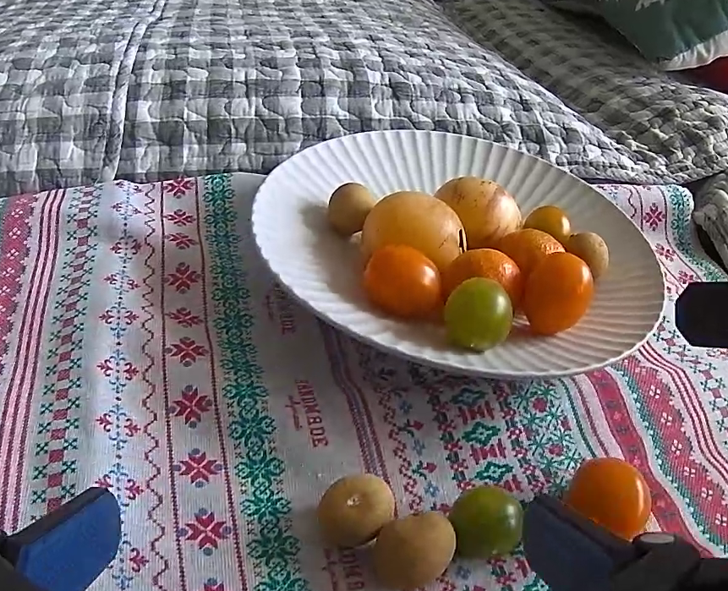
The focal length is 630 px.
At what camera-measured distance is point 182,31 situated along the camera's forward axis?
46.2cm

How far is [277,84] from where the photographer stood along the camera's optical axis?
40.1 centimetres

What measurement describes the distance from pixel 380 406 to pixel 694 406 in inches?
6.22

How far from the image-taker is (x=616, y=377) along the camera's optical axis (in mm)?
282

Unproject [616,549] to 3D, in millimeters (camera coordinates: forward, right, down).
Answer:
(95, 44, 42)

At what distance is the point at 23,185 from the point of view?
345 mm

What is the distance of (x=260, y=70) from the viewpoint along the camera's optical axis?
410 mm

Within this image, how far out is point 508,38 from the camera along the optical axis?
26.51 inches

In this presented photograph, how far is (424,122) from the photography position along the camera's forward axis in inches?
16.17

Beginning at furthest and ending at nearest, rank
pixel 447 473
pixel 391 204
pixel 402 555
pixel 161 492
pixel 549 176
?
pixel 549 176
pixel 391 204
pixel 447 473
pixel 161 492
pixel 402 555

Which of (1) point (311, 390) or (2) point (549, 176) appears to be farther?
(2) point (549, 176)

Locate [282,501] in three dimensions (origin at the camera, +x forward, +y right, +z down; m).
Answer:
(0.225, -0.030, 0.076)

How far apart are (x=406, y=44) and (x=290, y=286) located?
0.32 metres

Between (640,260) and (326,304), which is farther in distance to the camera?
(640,260)

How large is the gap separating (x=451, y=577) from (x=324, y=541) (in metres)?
0.05

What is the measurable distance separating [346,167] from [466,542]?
0.742ft

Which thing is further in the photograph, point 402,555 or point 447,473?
point 447,473

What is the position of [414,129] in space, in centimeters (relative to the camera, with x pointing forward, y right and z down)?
(40.9, 3.4, -11.0)

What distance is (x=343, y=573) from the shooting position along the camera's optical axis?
0.20 meters

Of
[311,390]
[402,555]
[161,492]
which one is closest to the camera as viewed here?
[402,555]

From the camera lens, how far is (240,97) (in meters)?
0.39

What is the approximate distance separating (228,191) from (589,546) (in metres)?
0.31

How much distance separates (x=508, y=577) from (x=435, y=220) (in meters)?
0.16
